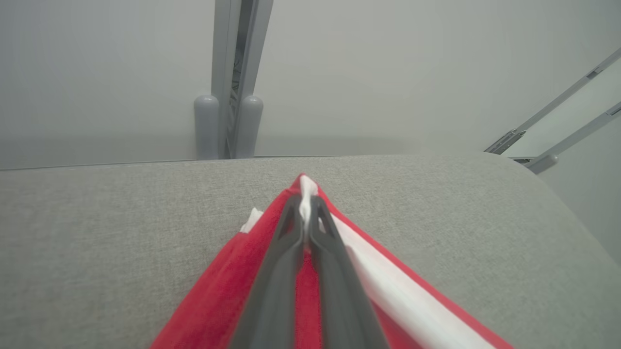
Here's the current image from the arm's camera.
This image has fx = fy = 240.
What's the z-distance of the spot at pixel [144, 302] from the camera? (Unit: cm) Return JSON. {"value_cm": 9.6}
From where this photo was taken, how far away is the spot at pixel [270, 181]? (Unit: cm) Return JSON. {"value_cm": 16.1}
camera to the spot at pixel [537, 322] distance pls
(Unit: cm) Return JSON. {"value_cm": 17.6}
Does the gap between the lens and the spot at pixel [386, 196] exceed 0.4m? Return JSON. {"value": false}
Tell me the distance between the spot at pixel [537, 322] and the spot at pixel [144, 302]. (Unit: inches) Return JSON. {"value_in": 10.4}
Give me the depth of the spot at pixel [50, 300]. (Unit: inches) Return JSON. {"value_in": 3.3}
